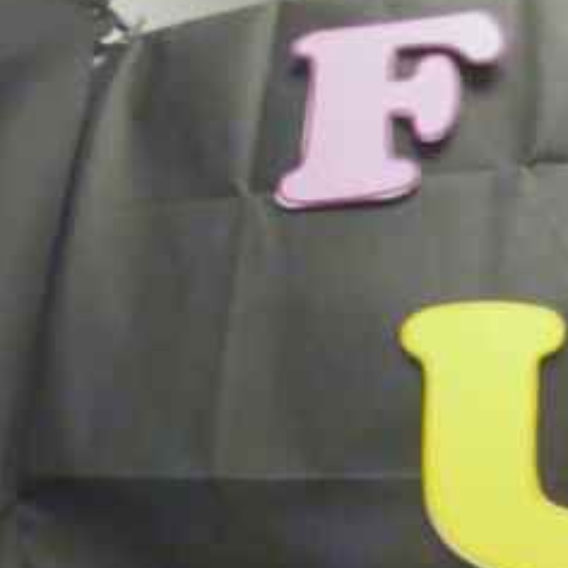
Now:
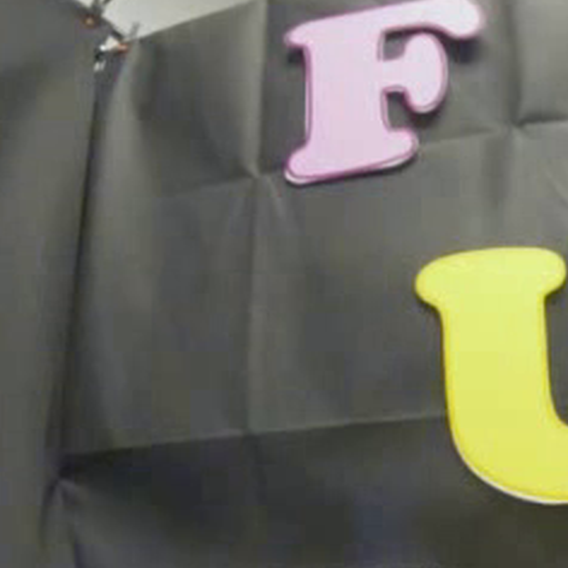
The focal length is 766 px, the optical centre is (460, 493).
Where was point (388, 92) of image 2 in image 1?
[394, 116]
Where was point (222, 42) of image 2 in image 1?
[227, 45]
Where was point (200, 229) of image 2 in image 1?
[184, 250]
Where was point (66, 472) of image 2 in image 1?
[22, 496]
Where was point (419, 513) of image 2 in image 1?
out of view
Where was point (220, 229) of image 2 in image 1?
[203, 250]
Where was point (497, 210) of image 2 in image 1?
[497, 256]
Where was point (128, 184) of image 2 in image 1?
[115, 193]
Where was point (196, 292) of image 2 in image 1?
[172, 318]
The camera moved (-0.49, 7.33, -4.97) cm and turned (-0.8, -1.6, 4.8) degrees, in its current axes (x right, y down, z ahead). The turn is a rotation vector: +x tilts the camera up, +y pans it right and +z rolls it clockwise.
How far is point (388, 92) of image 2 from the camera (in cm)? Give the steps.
In image 1: (394, 116)
Lens distortion: too large to triangulate
Depth ≈ 95.3 cm
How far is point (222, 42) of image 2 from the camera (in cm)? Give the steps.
In image 1: (227, 45)
Lens distortion: too large to triangulate
Depth ≈ 102.0 cm
